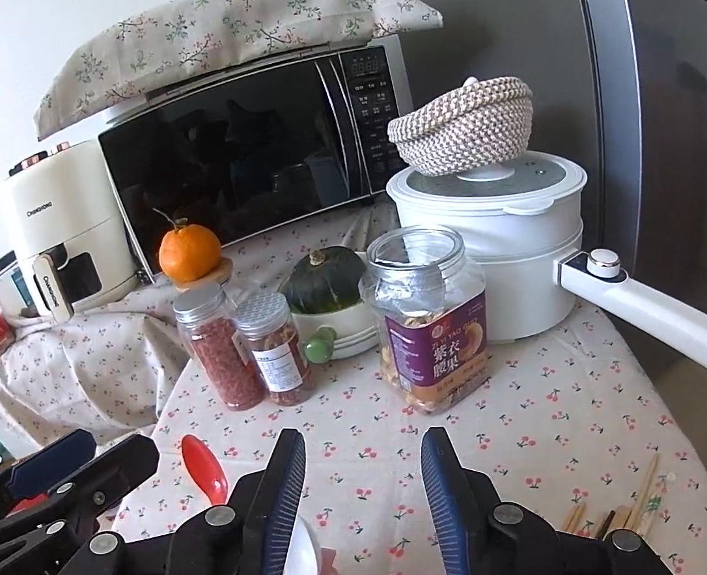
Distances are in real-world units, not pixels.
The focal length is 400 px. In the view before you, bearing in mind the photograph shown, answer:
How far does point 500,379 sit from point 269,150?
0.440 m

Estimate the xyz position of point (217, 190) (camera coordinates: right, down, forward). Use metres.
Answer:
(-0.198, -0.146, 0.557)

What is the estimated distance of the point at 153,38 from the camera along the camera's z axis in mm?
417

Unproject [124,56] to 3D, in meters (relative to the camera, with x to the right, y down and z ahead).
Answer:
(-0.304, -0.319, 0.409)

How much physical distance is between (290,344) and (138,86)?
39.4 centimetres

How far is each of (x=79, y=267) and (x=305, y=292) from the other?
415 mm

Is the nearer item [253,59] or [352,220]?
[253,59]

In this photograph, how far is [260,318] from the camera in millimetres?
386

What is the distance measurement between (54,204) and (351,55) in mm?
518

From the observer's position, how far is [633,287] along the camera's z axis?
31.0cm

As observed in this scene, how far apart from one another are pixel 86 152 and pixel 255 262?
36.2cm

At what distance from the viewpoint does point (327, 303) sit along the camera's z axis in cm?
46.4

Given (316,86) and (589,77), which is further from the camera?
(316,86)

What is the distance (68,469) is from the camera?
15.1 cm

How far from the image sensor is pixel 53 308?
0.511 metres

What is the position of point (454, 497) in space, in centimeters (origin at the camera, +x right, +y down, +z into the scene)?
(2.3, 4.7, 8.0)

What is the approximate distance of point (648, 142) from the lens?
15.01 inches

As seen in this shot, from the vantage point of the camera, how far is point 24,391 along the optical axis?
53.3 centimetres

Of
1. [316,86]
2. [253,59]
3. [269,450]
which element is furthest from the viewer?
[316,86]

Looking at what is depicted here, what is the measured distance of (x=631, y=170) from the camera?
0.412 m

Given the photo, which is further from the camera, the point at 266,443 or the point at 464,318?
the point at 266,443

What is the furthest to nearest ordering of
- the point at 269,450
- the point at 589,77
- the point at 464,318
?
the point at 589,77
the point at 269,450
the point at 464,318

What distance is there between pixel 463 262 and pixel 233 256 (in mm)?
416
